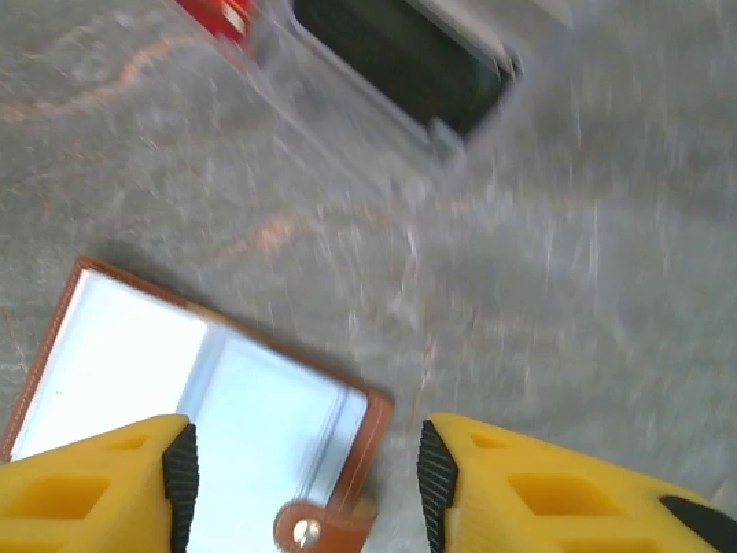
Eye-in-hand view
Along the line the hand is pointing, how far ahead of the fingertips does the flat black rectangular card located at column 397, row 41 lie?

approximately 112 mm

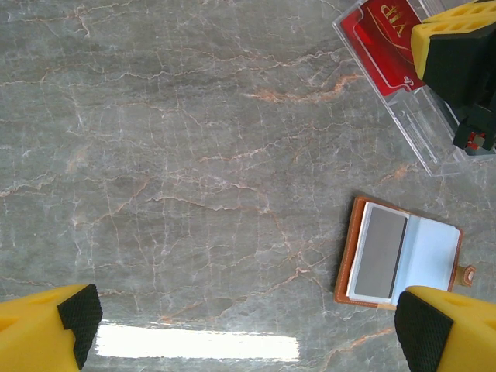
Along the line the hand is pointing, how far ahead of the fingertips does the red card located at column 385, row 35 lie?

approximately 235 mm

